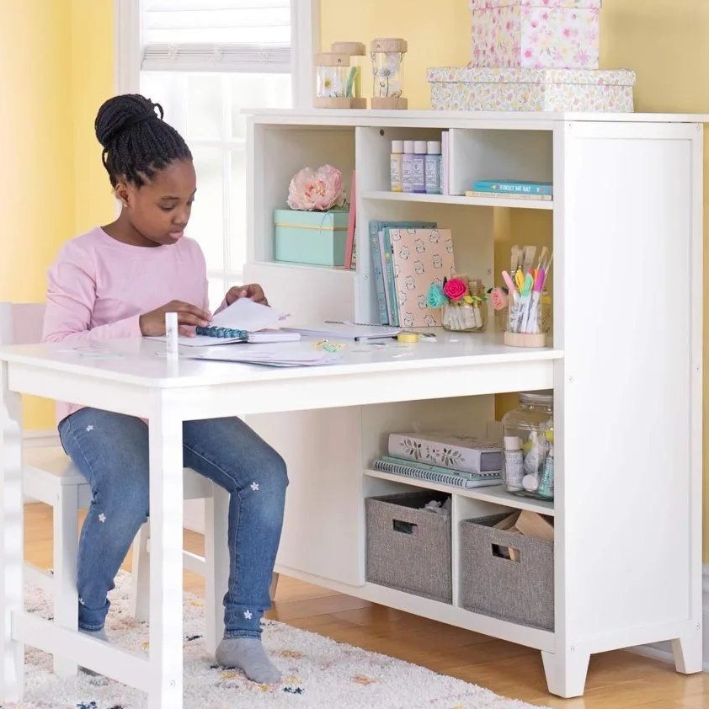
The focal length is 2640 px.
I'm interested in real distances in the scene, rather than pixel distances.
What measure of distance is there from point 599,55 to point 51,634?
171cm

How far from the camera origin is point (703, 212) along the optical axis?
498cm

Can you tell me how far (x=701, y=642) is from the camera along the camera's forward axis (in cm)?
502

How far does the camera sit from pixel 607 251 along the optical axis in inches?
186

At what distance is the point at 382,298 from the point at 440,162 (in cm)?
39

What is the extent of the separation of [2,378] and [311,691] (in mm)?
780

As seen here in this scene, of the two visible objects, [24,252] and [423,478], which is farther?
[24,252]

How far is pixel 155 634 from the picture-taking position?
3956mm

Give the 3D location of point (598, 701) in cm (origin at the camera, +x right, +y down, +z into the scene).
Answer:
(43, 61, 464)

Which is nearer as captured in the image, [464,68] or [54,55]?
[464,68]

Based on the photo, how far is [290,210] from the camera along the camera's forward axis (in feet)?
19.3

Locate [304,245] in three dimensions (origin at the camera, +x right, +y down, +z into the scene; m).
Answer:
(-0.11, -0.24, 5.81)

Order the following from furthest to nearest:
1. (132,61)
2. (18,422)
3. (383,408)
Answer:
(132,61), (383,408), (18,422)

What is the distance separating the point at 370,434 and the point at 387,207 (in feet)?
1.56

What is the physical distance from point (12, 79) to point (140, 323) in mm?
3339

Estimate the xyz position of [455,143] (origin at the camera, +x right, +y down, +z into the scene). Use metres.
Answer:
(0.19, -0.40, 5.02)

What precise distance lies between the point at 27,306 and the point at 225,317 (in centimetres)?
53

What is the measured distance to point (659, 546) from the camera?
16.1 ft

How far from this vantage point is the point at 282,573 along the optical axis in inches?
233

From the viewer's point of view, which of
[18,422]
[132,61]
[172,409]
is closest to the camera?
[172,409]

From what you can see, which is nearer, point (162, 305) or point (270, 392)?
point (270, 392)

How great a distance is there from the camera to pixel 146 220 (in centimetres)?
497

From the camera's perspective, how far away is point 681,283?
490 centimetres
